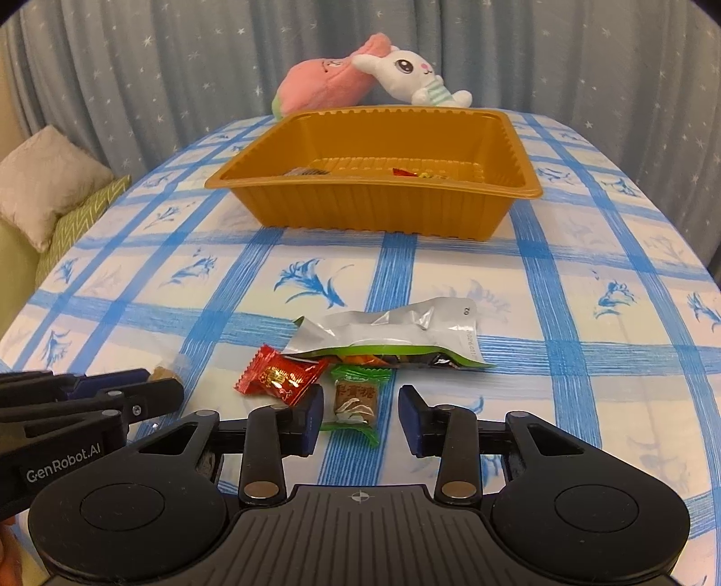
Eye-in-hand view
1. Estimate how far from the lens the surface at [389, 564] is. [mm]
40mm
2. From the camera, how far is the tray at [361, 212] (mm)?
262mm
3. Camera-to-surface at [248, 227] range (mm)?
311mm
4. how far between the surface at [248, 227] and the green-wrapped candy at [355, 402]
[mm]
225mm
